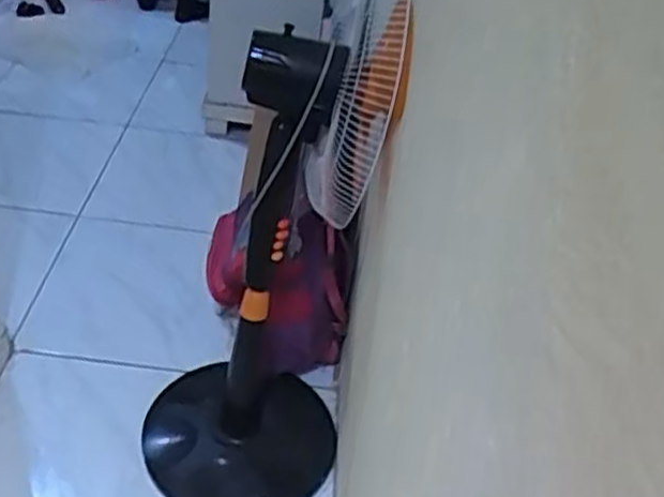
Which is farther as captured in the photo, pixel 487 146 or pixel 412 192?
pixel 412 192

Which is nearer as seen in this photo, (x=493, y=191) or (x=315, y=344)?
(x=493, y=191)

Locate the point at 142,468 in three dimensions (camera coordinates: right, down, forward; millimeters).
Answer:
(-371, 432, 1552)

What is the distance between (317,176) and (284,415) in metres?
0.58

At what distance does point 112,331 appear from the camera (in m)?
1.94

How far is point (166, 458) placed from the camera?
153.6 centimetres

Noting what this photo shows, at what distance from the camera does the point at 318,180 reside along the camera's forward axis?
122.5 cm

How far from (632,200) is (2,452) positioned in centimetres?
158.5

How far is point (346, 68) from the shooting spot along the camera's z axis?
45.27 inches

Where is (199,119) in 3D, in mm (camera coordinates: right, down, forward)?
(-432, -422, 2555)

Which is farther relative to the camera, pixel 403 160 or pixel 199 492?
pixel 199 492

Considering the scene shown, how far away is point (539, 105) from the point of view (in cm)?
81.7

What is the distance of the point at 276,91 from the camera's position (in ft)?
3.72

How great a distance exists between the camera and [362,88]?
1.11 m

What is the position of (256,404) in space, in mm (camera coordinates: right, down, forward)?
(-152, 313, 1598)

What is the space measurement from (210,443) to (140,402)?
0.22m

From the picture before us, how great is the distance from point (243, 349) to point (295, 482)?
11.13 inches

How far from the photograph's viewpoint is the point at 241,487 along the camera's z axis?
1.50 m

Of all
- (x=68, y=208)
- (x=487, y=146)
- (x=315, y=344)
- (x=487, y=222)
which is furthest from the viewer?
(x=68, y=208)

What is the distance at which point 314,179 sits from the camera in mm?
1242

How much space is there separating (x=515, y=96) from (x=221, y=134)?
1.77 metres

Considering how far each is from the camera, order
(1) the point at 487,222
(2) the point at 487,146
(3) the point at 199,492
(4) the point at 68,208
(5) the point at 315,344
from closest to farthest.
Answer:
(2) the point at 487,146 < (1) the point at 487,222 < (3) the point at 199,492 < (5) the point at 315,344 < (4) the point at 68,208

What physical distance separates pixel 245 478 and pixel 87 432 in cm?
36.6
